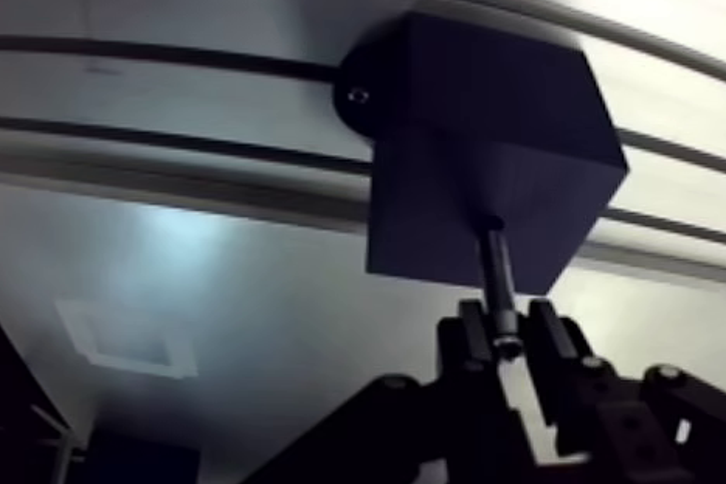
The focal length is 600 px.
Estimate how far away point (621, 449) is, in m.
0.099
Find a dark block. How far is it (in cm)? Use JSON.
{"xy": [495, 137], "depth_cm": 17.6}
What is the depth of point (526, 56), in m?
0.208
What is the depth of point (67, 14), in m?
0.204
